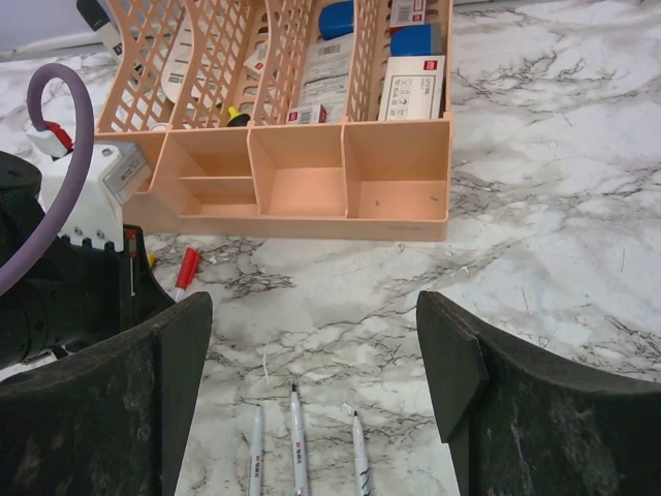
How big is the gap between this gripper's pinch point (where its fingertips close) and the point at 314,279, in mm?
225

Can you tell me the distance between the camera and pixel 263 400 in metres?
0.344

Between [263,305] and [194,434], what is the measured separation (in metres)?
0.124

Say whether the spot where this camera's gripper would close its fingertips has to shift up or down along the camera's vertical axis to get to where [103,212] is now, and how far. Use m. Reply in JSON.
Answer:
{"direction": "up", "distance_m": 0.043}

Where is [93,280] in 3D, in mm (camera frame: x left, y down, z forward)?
(157, 20, 265)

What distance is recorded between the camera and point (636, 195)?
1.110ft

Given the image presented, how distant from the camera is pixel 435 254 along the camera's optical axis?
35.8cm

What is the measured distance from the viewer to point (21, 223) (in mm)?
194

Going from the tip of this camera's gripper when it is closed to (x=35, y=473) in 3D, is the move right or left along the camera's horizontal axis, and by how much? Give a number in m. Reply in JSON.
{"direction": "left", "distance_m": 0.039}

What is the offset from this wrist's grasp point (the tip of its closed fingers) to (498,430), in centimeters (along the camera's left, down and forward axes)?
(-4.0, 1.7, -6.9)

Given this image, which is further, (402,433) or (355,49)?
(355,49)

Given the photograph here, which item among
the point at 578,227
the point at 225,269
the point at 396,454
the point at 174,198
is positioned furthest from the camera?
the point at 225,269

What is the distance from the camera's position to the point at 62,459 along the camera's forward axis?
0.065 metres

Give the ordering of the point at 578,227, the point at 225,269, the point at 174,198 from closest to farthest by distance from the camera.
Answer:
the point at 578,227 < the point at 174,198 < the point at 225,269

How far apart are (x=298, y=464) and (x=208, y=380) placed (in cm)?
11.0

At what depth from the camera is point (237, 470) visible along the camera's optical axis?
328 mm

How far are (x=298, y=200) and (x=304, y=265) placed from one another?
0.060 metres

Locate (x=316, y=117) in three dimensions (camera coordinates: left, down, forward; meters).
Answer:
(0.016, -0.131, 0.401)

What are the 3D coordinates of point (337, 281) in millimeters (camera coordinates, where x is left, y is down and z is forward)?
(-4, 28, 368)

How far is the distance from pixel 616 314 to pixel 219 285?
1.109 ft

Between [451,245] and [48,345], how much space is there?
0.304 meters

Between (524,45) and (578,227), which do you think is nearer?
(578,227)

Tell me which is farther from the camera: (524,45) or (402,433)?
(524,45)

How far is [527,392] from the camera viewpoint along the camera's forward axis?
68 millimetres

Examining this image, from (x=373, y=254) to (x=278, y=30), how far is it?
0.760 ft

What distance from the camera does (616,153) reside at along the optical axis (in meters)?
0.355

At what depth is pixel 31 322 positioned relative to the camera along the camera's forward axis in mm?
224
